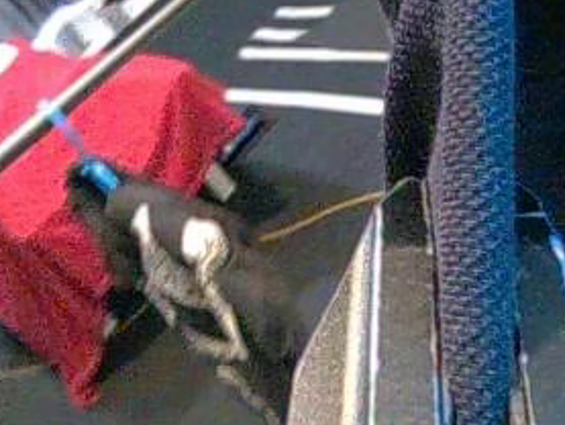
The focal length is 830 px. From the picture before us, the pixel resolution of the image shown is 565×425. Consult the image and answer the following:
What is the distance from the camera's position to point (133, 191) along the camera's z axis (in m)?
0.831

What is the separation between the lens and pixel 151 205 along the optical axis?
32.08 inches

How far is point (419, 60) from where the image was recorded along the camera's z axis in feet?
0.291

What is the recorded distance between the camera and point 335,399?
70mm

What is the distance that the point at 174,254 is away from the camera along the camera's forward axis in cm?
79.5

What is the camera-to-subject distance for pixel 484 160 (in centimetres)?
7.3

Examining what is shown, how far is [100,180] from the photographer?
2.772 ft

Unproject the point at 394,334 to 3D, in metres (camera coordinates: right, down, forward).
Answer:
(0.010, 0.010, 0.073)

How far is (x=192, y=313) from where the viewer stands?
813 millimetres

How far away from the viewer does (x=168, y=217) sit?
0.802 meters
